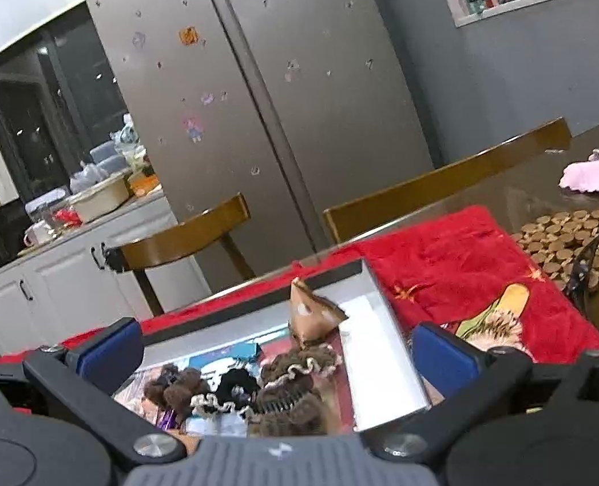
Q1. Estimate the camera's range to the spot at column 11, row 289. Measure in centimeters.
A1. 177.5 cm

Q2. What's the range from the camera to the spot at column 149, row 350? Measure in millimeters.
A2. 443 mm

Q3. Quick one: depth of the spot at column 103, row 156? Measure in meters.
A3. 1.958 m

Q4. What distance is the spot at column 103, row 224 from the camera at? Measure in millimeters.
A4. 1765 mm

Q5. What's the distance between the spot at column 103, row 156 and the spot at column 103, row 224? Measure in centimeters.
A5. 41.6 cm

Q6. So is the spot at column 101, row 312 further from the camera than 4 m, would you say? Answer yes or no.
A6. no

